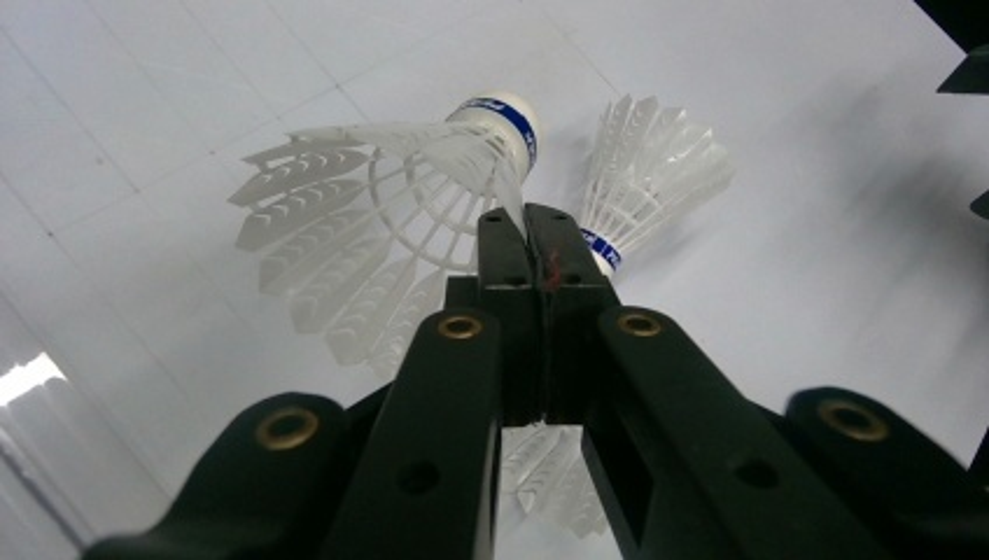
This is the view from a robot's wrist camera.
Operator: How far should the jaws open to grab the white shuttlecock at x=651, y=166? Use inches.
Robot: 2 inches
